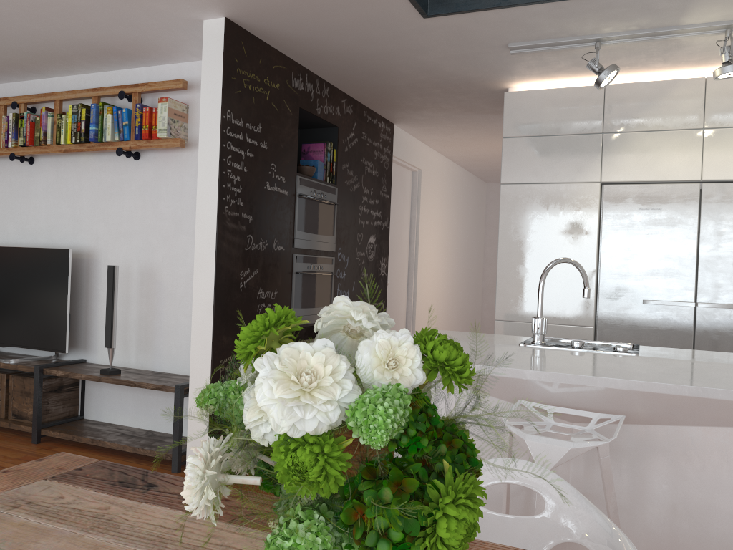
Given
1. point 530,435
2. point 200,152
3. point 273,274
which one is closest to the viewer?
point 530,435

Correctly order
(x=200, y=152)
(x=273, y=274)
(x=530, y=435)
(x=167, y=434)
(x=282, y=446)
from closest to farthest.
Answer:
(x=282, y=446) → (x=530, y=435) → (x=200, y=152) → (x=273, y=274) → (x=167, y=434)

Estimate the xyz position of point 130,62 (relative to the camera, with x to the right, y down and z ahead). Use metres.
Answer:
(-1.55, -1.39, 4.17)

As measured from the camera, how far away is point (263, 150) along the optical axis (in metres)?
3.71

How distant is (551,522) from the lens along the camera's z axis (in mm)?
1631

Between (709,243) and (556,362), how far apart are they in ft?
6.37

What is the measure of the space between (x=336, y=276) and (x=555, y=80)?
201 cm

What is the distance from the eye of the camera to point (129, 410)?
4271 millimetres

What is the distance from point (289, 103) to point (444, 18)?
1163mm

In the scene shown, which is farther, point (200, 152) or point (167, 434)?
point (167, 434)

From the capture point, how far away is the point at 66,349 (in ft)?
14.0

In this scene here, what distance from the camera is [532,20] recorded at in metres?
3.21

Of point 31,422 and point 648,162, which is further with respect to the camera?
point 31,422

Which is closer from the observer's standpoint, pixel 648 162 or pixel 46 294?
pixel 648 162

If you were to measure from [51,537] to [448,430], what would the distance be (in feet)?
2.51

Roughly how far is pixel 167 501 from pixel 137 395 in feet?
10.6

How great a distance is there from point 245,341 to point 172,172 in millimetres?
3740

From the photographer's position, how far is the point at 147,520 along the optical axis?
1.16m

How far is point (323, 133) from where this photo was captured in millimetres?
4653

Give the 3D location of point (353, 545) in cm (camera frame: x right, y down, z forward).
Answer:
(-1, 27, 63)

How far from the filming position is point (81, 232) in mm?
4467

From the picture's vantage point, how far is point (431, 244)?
6.73m

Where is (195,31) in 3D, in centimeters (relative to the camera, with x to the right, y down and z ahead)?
(-96, -137, 356)
